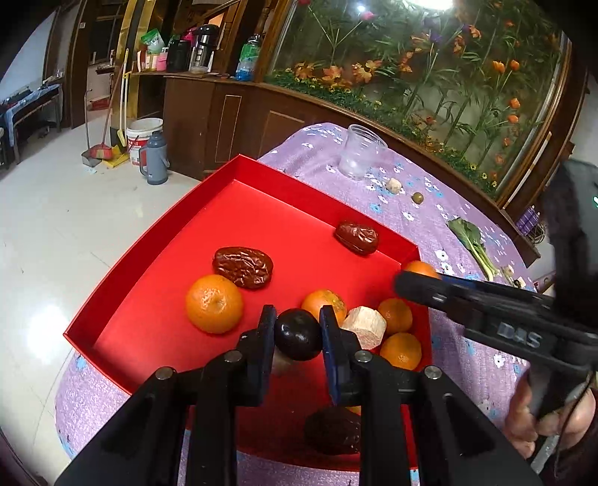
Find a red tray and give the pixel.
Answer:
(156,239)

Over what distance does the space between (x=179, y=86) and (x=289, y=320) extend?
1.564 metres

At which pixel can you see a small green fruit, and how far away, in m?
(416,197), 0.427 m

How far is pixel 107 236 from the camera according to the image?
95.7cm

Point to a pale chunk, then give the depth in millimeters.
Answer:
[364,327], 154 millimeters

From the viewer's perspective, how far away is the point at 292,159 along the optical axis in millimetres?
349

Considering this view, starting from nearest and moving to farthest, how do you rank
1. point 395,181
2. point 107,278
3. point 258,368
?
point 258,368 < point 107,278 < point 395,181

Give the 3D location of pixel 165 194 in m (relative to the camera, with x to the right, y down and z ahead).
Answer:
(-0.869, -0.379, 1.293)

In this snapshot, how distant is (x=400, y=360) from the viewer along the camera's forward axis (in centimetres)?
14.8

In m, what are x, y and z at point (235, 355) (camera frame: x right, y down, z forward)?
(-0.024, 0.039, 0.079)

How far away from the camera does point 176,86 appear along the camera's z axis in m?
1.004

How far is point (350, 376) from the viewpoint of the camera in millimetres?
71

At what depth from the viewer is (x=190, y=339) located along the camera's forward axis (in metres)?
0.130

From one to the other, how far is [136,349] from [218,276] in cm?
7.5

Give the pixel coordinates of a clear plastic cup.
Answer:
(358, 150)

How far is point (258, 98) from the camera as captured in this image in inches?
45.15

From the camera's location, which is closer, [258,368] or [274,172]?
[258,368]

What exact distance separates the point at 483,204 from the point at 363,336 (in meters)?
1.625

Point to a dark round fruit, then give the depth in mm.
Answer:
[296, 338], 107 mm

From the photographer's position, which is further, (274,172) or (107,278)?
(274,172)

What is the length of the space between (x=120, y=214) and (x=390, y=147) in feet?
5.432

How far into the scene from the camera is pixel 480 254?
386 mm
